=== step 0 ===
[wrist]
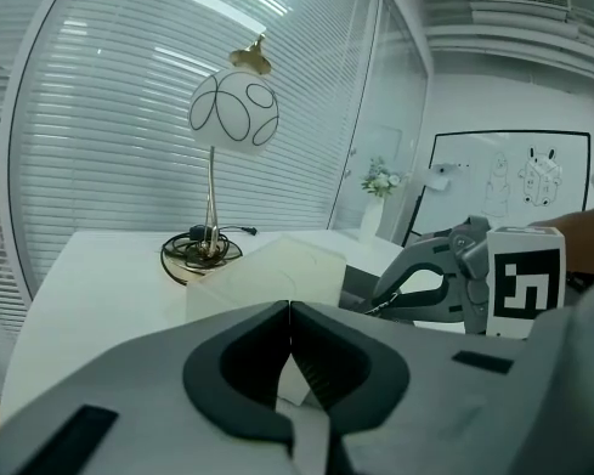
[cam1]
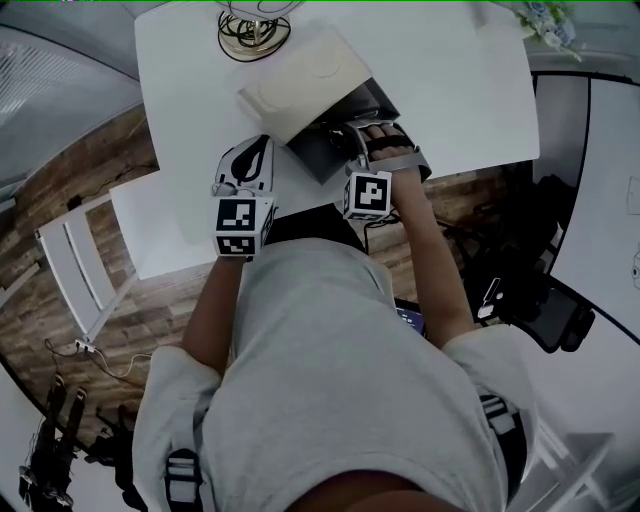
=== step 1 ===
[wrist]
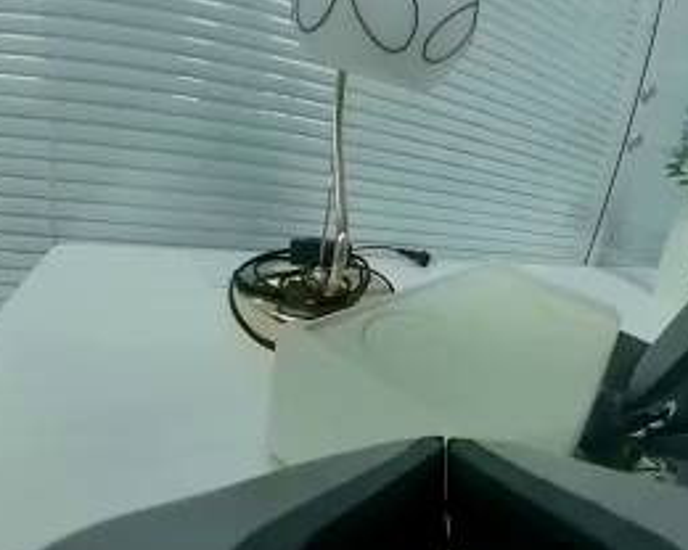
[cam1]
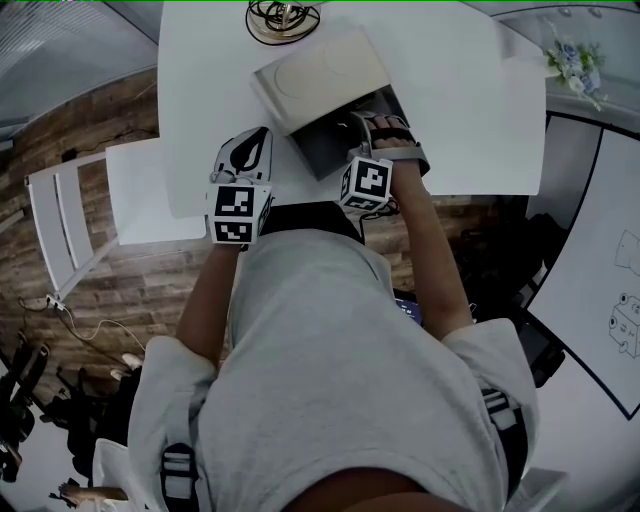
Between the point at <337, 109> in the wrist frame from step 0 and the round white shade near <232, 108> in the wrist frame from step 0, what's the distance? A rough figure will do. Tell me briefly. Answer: Just about 64 cm.
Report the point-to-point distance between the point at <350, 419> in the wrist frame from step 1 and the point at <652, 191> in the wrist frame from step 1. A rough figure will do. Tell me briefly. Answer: They're about 90 cm apart.
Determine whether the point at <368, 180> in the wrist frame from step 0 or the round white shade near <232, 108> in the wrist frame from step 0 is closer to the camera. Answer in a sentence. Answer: The round white shade near <232, 108> in the wrist frame from step 0 sits closer.
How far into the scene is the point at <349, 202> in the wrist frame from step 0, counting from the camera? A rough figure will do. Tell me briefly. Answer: 91 cm.
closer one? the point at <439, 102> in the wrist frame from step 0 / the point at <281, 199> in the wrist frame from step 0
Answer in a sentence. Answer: The point at <281, 199> in the wrist frame from step 0 is in front.
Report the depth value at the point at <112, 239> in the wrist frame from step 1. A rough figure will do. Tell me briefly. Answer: That's 49 cm.
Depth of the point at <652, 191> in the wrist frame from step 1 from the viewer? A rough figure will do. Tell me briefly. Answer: 71 cm.
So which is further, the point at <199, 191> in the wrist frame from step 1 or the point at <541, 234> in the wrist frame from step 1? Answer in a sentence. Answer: The point at <541, 234> in the wrist frame from step 1 is further.
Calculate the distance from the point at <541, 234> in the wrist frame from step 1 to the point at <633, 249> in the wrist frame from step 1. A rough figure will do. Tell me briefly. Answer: It's about 32 cm.
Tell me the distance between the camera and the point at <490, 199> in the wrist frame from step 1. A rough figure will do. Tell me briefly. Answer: Roughly 61 cm.
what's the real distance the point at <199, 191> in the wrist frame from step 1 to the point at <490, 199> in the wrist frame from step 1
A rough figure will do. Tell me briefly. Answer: 43 cm or so.
